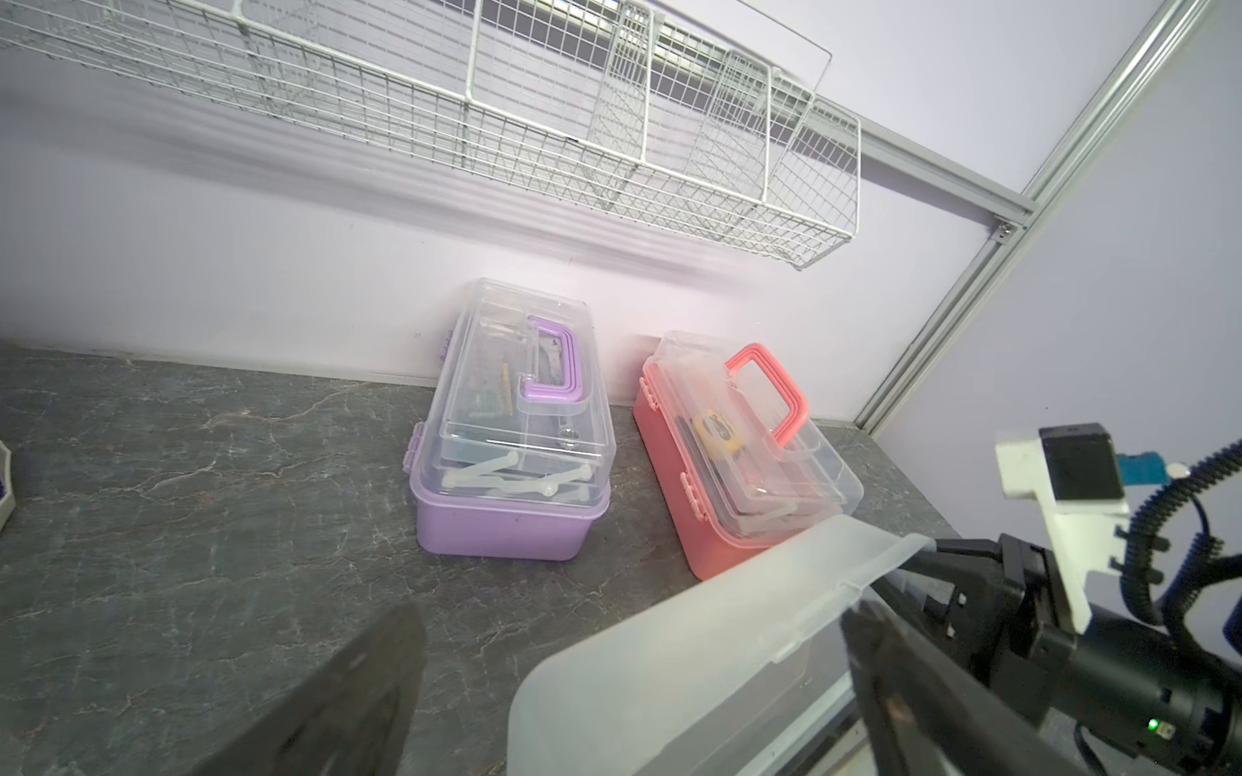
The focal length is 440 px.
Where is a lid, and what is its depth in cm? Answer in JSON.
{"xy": [778, 480], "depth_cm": 38.1}
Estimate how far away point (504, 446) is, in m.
0.327
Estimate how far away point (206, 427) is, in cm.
38.1
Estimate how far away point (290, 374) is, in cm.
45.5
